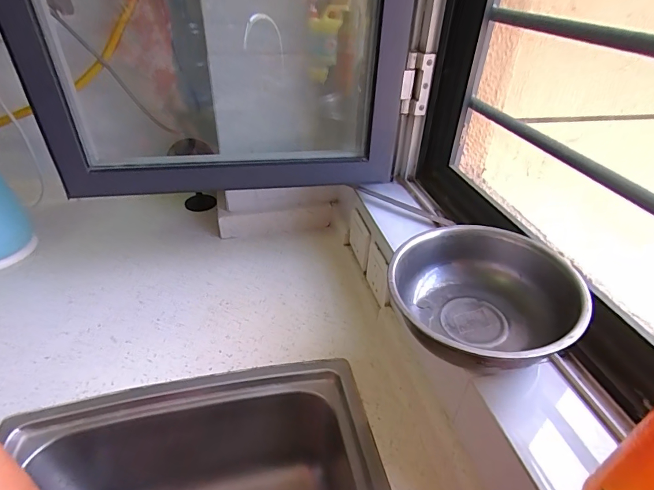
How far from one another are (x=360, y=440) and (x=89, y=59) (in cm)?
77.8

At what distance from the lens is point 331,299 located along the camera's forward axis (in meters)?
0.677

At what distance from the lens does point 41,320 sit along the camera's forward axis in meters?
0.618

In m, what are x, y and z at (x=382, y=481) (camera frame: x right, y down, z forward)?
(0.064, 0.273, 0.450)

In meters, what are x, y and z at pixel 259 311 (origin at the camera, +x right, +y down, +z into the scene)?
(-0.113, 0.111, 0.655)

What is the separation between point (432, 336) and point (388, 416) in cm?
20.0

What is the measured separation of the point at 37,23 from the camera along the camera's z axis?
477 millimetres

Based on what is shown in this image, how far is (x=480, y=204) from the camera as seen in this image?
0.623m

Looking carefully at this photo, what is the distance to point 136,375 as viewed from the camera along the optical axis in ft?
1.795

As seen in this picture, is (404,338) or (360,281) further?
(360,281)

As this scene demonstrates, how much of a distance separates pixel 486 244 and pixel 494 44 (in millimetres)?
344

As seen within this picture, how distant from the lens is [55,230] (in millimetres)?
799

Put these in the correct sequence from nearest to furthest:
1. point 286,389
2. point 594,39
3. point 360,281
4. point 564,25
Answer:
point 594,39
point 564,25
point 286,389
point 360,281

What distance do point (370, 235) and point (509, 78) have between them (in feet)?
1.130

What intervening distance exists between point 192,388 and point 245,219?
0.376m

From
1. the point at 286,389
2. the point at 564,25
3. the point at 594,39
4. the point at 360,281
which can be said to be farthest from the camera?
the point at 360,281

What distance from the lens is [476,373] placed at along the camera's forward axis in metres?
0.394

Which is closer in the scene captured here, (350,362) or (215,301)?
(350,362)

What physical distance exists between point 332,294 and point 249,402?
8.81 inches

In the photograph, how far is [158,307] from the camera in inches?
25.71

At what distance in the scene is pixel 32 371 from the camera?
1.786ft

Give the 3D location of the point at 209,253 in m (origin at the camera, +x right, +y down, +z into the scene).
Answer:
(-0.236, 0.018, 0.783)
